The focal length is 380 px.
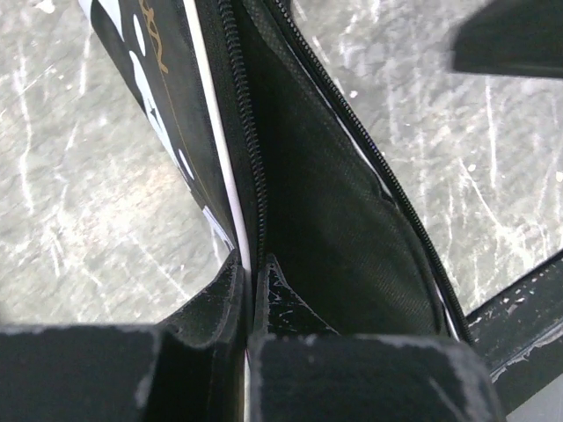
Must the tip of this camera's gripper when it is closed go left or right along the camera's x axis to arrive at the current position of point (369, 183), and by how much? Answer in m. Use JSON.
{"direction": "right", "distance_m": 0.043}

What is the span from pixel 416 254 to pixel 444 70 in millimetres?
273

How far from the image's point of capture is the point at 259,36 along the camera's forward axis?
0.119 m

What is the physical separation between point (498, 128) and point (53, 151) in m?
0.409

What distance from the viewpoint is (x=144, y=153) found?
31.3cm

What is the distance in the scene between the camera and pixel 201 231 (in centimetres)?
33.0

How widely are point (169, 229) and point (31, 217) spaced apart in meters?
0.109

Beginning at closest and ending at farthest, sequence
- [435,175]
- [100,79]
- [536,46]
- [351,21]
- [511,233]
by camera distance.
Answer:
[536,46] → [100,79] → [351,21] → [435,175] → [511,233]

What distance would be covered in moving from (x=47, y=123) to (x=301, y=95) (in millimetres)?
256

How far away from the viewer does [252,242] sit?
11.6 cm

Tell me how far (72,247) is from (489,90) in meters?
0.411

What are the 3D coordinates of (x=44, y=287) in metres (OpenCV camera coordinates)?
(-0.196, 0.063, 0.307)

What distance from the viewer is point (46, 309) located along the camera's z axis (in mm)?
309

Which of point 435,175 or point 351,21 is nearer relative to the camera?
point 351,21

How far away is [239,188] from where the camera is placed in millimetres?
112

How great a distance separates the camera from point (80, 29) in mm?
294

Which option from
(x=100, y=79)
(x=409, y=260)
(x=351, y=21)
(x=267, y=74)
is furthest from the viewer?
(x=351, y=21)

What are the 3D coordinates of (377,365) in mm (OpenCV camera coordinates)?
(8, 13, 32)

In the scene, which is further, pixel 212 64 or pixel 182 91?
pixel 182 91

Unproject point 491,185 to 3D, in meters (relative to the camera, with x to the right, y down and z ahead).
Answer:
(0.212, -0.025, 0.387)

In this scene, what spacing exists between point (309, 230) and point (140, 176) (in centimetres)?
20.3

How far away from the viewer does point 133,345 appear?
3.3 centimetres

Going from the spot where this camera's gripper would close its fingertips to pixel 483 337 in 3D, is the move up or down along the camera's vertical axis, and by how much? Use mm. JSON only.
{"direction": "down", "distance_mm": 115}

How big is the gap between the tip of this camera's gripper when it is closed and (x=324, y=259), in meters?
0.036

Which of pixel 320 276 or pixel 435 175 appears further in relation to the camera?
pixel 435 175

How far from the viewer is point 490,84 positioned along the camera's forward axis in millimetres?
375

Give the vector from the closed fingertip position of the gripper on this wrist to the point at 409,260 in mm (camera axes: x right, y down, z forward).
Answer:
(64, 3, 12)
